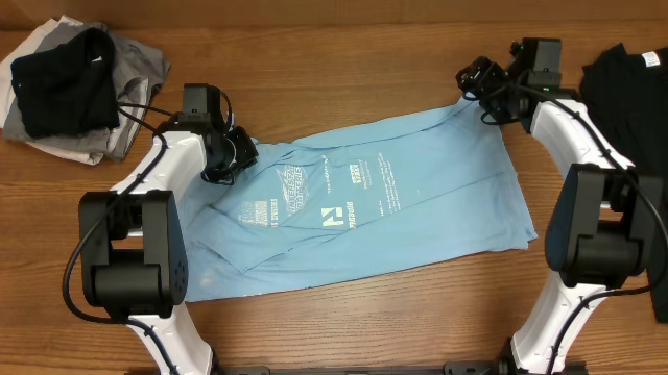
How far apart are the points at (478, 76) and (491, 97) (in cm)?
4.7
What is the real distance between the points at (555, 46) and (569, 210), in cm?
31.7
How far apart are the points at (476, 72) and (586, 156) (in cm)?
35.5
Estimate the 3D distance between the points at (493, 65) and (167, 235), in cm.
62.5
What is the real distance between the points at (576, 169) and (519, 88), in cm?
30.5
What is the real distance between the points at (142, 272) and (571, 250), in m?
0.455
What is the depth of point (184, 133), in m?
0.650
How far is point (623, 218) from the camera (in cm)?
55.3
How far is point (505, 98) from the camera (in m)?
0.803
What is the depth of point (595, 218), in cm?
50.9
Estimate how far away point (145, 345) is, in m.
0.576
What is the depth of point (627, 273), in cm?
52.3
